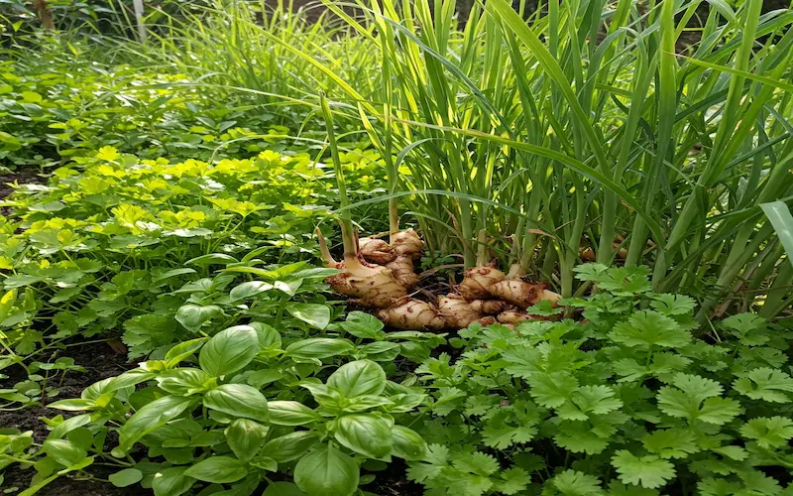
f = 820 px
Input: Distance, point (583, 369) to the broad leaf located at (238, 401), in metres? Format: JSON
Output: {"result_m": 0.244}
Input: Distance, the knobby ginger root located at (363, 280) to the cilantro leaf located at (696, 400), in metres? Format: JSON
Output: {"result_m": 0.376}
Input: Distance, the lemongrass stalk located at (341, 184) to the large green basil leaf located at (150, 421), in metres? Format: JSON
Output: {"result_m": 0.352}
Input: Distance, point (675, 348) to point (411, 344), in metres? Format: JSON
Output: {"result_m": 0.207}
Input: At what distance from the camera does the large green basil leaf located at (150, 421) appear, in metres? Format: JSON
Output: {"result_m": 0.533}
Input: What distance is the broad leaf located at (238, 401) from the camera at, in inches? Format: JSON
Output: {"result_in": 20.8}
